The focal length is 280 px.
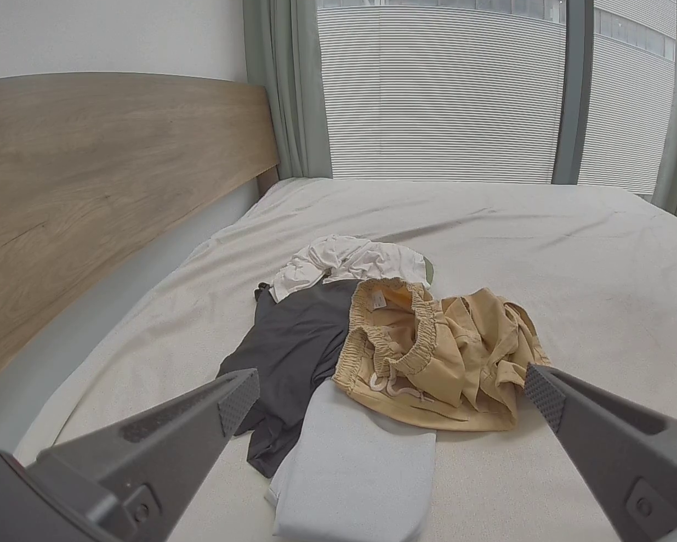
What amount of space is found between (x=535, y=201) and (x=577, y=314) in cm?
73.6

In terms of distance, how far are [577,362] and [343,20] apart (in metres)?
1.627

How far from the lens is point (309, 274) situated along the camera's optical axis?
1.862ft

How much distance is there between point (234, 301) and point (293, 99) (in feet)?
3.451

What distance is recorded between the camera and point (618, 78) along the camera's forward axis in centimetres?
83.7

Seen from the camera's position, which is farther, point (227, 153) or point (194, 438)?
point (227, 153)

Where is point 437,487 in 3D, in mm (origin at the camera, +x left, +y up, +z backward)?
(-98, -244, -265)

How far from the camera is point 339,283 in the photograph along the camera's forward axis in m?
0.550

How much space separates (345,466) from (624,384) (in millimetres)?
425

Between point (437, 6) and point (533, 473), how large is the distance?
172.2 cm

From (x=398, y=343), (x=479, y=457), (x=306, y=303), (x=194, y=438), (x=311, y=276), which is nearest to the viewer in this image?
(x=194, y=438)

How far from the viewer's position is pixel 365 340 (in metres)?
0.400

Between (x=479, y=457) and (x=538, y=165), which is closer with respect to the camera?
(x=479, y=457)

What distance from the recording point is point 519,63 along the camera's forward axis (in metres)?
1.031

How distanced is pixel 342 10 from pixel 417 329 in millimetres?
1539

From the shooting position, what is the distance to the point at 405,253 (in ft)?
2.077

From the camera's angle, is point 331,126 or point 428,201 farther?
point 331,126

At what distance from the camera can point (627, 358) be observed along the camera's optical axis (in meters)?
0.322

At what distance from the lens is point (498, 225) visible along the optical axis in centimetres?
78.4

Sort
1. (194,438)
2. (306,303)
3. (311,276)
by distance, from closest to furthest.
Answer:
(194,438), (306,303), (311,276)

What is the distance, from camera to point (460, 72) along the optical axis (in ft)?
3.690

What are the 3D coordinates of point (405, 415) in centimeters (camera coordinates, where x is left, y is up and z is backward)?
(-7.8, -18.1, -32.9)

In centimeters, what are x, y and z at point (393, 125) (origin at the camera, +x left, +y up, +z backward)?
(-26.9, 74.6, -131.9)
